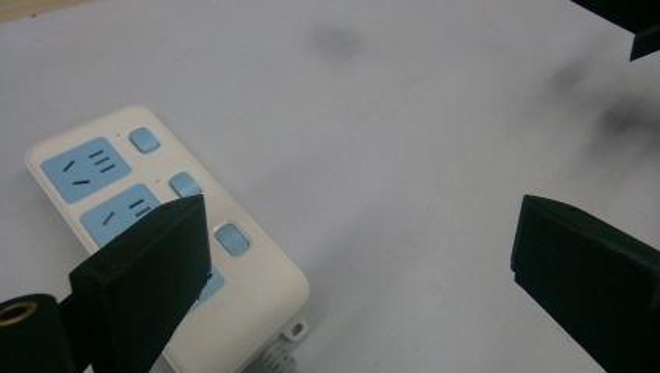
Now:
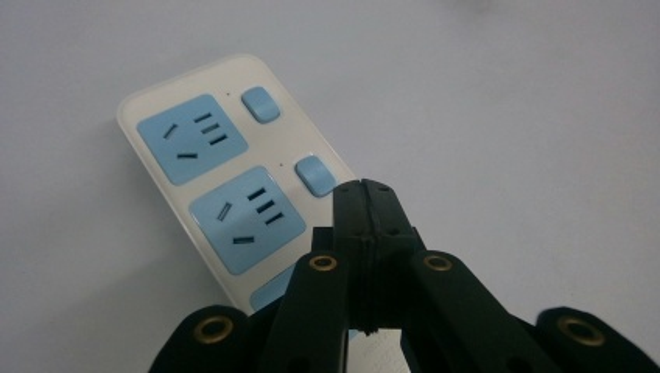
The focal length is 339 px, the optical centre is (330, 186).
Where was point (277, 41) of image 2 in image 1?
[174, 94]
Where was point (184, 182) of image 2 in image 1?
[77, 201]
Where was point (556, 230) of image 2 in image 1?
[409, 212]
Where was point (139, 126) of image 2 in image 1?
[42, 165]
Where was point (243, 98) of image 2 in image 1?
[130, 137]
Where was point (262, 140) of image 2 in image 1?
[143, 165]
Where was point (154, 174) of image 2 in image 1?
[53, 198]
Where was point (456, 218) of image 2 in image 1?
[322, 211]
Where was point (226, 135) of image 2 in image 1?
[114, 165]
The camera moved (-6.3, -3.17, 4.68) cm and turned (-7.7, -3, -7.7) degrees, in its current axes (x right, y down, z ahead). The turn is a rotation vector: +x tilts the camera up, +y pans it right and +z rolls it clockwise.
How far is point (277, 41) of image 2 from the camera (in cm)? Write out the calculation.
In image 1: (174, 94)
Lens distortion: small
Without the rotation = (174, 94) rotated by (7.7, 3, 7.7) degrees = (205, 26)
Parallax in x = 205 - 277 = -72 px
Pixels from centre = 205 - 330 = -125 px
Depth = (focal length * move right - pixels from centre * move ahead) / parallax = (339 * (-6.3) - (-125) * 4.68) / (-72) = (-2135.7 - (-585)) / (-72) = -1550.7 / (-72) = 21.5 cm
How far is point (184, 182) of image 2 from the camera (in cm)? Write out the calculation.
In image 1: (77, 201)
Lens distortion: small
Without the rotation = (77, 201) rotated by (7.7, 3, 7.7) degrees = (105, 124)
Parallax in x = 105 - 184 = -79 px
Pixels from centre = 105 - 330 = -225 px
Depth = (focal length * move right - pixels from centre * move ahead) / parallax = (339 * (-6.3) - (-225) * 4.68) / (-79) = (-2135.7 - (-1053)) / (-79) = -1082.7 / (-79) = 13.7 cm
